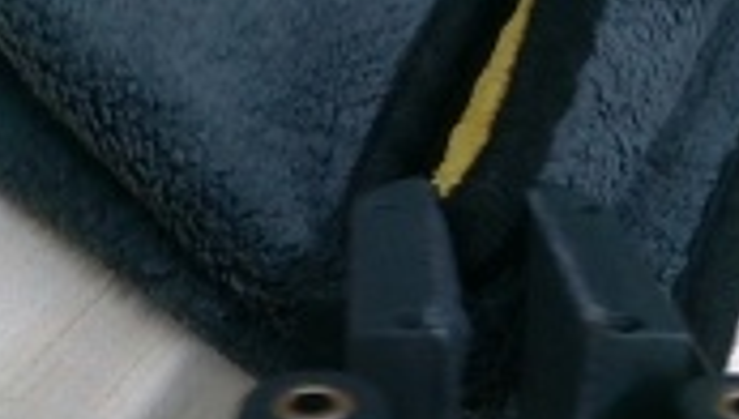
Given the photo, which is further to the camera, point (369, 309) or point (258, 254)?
point (258, 254)

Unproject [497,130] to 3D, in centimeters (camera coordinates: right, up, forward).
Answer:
(1.6, 1.0, 11.8)

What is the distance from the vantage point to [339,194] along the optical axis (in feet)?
0.394

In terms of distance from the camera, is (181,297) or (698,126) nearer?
(181,297)

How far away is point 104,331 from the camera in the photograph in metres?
0.126

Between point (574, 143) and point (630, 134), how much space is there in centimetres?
1.5

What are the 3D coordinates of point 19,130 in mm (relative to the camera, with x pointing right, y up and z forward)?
(-49, 11, 131)

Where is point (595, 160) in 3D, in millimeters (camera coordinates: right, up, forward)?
(30, 7, 122)

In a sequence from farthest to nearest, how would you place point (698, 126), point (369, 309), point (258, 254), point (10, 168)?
point (698, 126)
point (10, 168)
point (258, 254)
point (369, 309)

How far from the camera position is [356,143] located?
126 millimetres

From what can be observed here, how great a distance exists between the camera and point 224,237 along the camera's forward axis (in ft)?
0.374

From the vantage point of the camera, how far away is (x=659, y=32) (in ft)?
0.446

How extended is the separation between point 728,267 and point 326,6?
2.83 inches

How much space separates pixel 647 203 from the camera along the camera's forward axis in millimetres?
142

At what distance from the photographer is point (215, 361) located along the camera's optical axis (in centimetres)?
12.5

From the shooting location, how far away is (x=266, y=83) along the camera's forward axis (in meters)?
0.125

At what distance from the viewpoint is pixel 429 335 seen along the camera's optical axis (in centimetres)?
7.5

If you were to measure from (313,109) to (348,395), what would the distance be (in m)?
0.062

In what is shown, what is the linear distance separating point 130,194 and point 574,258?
0.223 feet

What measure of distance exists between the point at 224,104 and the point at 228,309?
0.026 metres

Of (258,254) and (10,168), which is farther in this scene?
(10,168)

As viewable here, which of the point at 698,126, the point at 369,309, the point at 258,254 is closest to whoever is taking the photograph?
the point at 369,309
